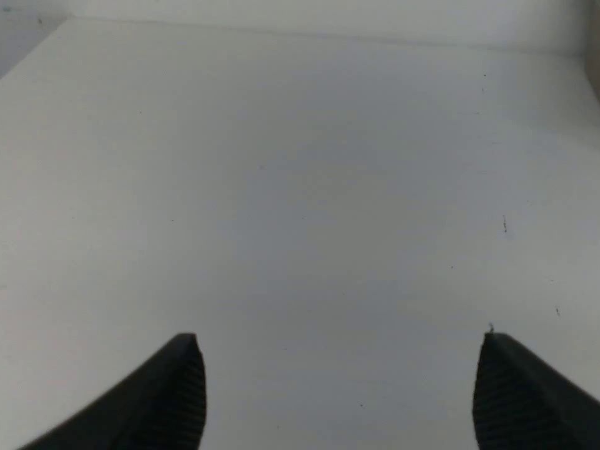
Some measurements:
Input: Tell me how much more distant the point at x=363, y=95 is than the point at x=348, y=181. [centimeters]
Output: 8.9 cm.
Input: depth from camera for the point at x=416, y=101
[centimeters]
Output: 46.8 cm.
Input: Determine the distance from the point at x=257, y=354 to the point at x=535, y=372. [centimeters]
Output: 19.6 cm.
